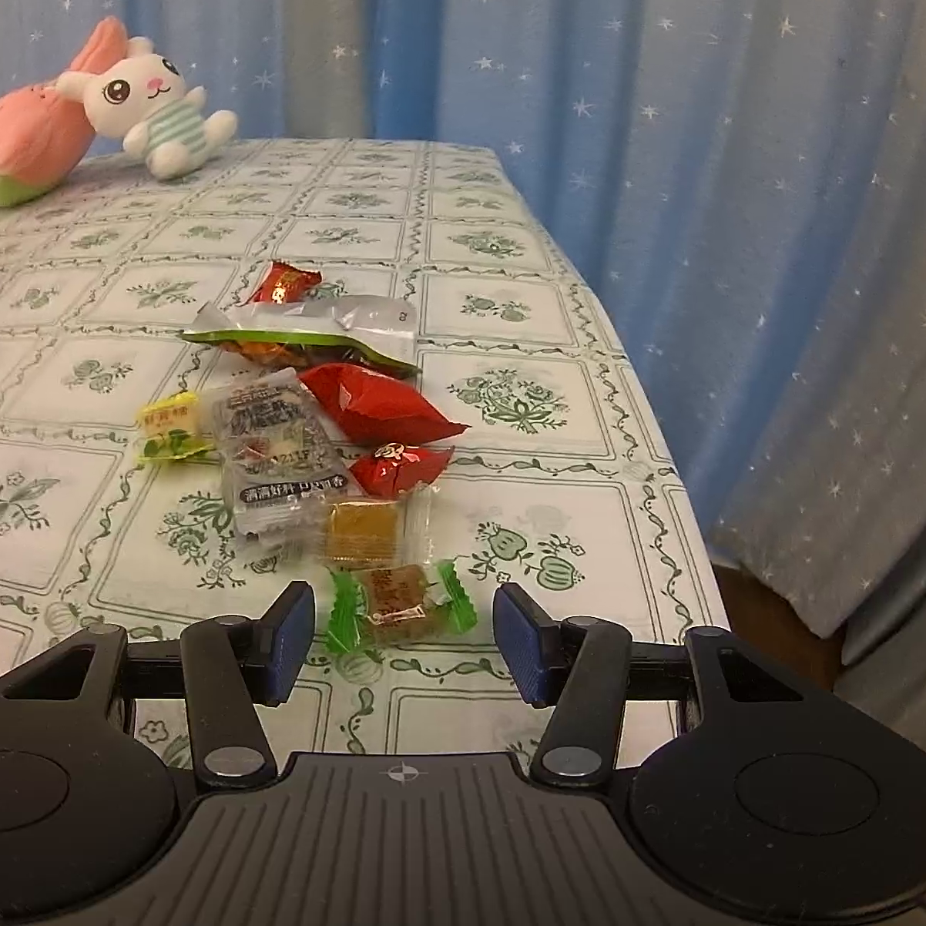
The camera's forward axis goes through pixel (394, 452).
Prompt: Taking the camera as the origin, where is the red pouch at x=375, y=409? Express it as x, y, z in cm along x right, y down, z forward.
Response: -0.9, -1.8, 20.8

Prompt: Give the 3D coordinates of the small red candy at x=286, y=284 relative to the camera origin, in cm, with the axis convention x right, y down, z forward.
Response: -6.3, -9.5, 30.2

